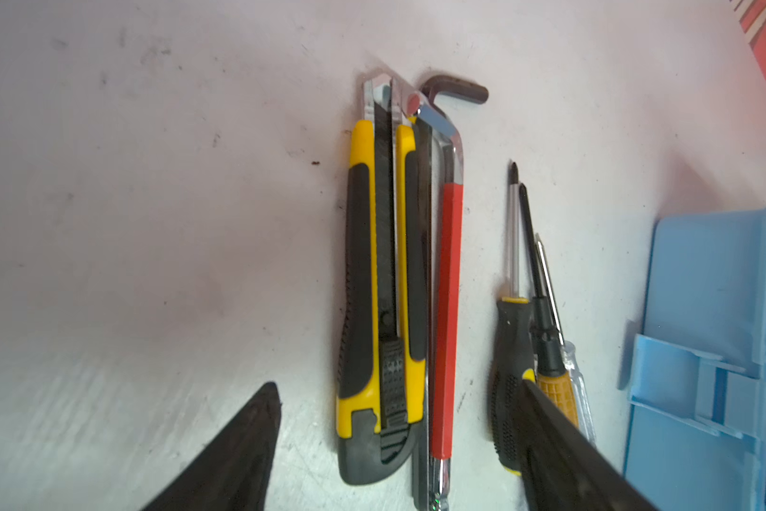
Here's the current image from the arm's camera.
Fingertips: closer than 10 cm to the red hex key near (447, 311)? True or false? True
how far sideways is the yellow-and-black utility knife near (380, 287) from the tool tip 0.5 cm left
How far must the fingertips go to be at the dark hex key near (458, 89)? Approximately 14.3 cm
Is the yellow-and-black utility knife near (380, 287) still farther away than 9 cm along the line the tool tip is pointing? True or false? False
